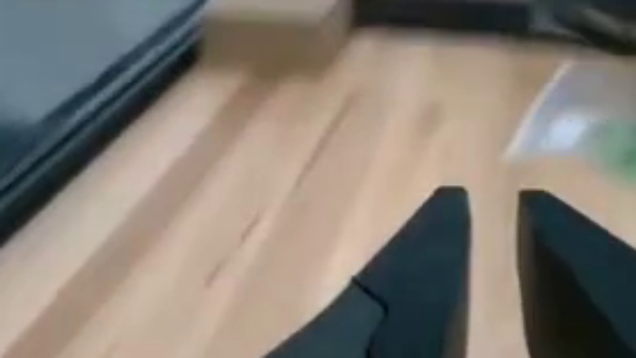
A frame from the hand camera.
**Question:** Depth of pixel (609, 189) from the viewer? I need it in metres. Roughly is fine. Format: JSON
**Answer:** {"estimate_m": 0.47}

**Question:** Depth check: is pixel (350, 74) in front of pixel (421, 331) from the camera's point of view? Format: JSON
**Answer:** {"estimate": false}

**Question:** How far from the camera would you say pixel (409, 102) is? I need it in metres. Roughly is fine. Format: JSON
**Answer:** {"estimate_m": 0.58}

